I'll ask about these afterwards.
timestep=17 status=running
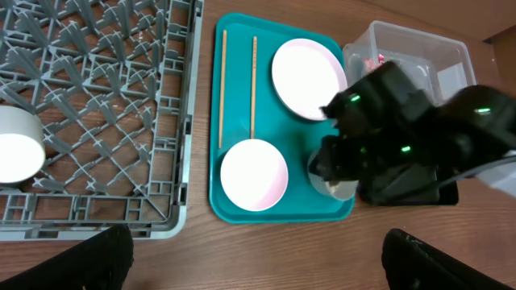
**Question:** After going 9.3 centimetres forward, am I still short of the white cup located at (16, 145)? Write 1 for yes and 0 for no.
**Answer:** 1

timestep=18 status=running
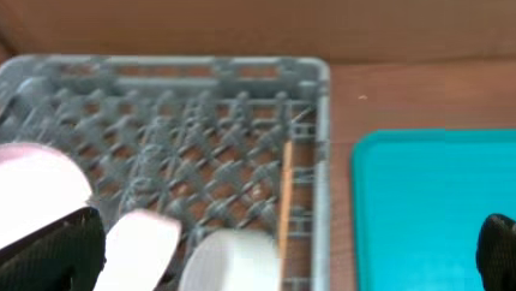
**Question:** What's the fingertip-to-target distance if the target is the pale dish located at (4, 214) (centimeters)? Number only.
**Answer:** 42.5

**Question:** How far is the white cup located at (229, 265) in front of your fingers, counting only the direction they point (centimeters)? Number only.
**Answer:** 17.8

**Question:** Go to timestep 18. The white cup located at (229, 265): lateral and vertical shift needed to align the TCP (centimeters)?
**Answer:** left: 5.7 / down: 22.6

